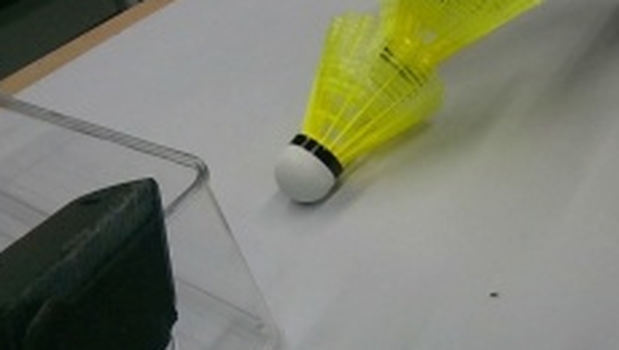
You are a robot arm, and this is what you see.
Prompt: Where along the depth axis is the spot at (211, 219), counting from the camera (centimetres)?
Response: 16.2 centimetres

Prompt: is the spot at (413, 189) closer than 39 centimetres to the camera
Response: Yes

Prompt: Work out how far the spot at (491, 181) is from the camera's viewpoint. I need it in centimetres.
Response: 24.4 centimetres

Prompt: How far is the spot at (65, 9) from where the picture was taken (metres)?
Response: 1.784 metres

